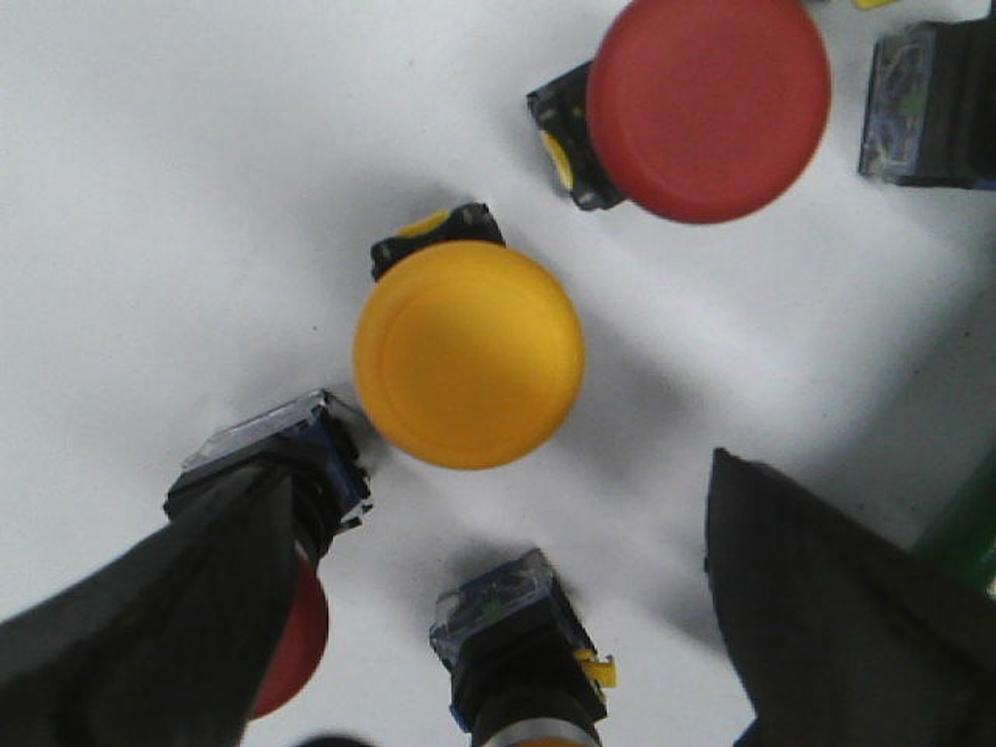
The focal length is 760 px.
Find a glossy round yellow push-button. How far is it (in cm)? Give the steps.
Position in the image: (469, 349)
Edge pixels: (354, 354), (582, 354)
Size in the image = 582 - 354 = 228 px
Actual size ≈ 3.8 cm
Distance from the camera = focal length × actual size / size in the image = 760 × 3.8 / 228 = 12.7 cm
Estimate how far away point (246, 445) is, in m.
0.178
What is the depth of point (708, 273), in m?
0.203
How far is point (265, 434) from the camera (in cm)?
18.1
